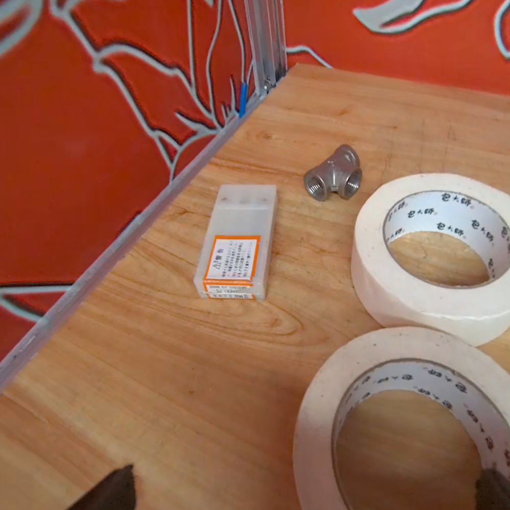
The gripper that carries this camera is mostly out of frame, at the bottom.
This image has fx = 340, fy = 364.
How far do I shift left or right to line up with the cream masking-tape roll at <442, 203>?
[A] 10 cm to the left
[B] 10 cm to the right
[B] 10 cm to the right
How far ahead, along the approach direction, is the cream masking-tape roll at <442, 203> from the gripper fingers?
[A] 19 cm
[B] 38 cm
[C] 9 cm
[A] 19 cm
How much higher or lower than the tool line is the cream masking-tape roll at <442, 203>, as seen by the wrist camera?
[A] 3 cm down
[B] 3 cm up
[B] 3 cm up
